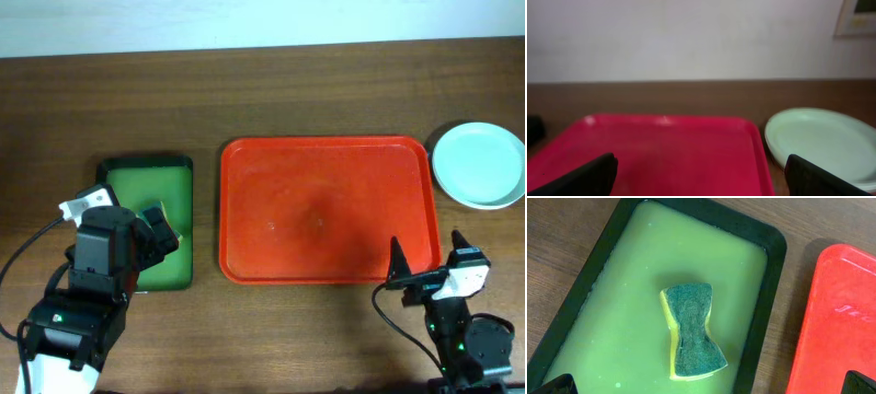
What is the depth value of the green-and-yellow sponge at pixel x=690, y=331?
26.9 cm.
Camera-wise, the spot at pixel x=581, y=382 or the spot at pixel x=539, y=391, which is closer?
The spot at pixel x=539, y=391.
With the spot at pixel x=554, y=289 as zero, what's the depth of the spot at pixel x=861, y=264?
8.7 cm.
How far is the spot at pixel x=631, y=200 from me, looking through this camera?
30.4 cm.
How far into the scene is the spot at pixel x=651, y=362, counting from the camera?
27.5 cm.
What's the distance to the spot at pixel x=774, y=249 from the camera position?
32.3 cm.
